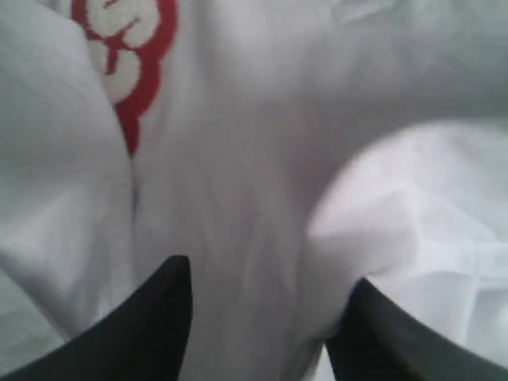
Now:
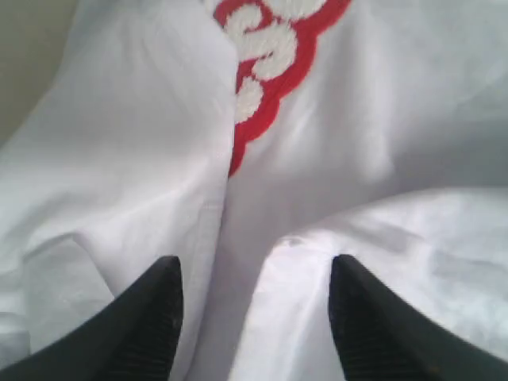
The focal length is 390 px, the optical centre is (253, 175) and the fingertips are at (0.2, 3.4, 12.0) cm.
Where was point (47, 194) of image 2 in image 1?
out of view
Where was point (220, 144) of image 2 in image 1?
[104, 132]
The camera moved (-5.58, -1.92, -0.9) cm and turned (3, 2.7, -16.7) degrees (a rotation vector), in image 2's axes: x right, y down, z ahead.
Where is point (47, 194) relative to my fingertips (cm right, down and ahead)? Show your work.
Same point in image 1: out of view, so can't triangulate
Estimated depth ≈ 19.9 cm
Right of the camera = (x − centre x) × depth / focal length = (47 − 253) × 19.9 / 390 = -10.5 cm
Down from the camera = (y − centre y) × depth / focal length = (194 − 175) × 19.9 / 390 = 1.0 cm
From the fingertips = (right, down, depth) − fingertips = (-10.5, 1.0, 19.9) − (0.2, 3.4, 12.0) = (-10.7, -2.4, 7.9) cm
Between the fingers? no
